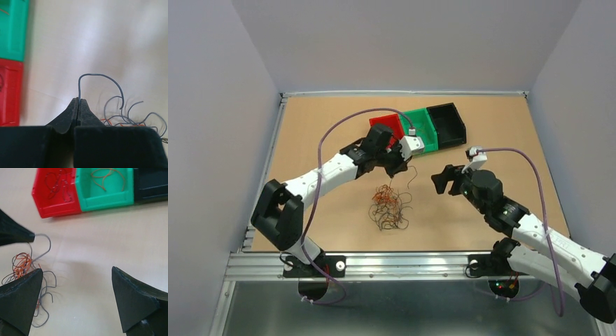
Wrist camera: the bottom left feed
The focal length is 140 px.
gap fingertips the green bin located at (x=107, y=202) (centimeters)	21.9
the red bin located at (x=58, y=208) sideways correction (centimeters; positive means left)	+5.3
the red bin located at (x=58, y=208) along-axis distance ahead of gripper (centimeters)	23.3
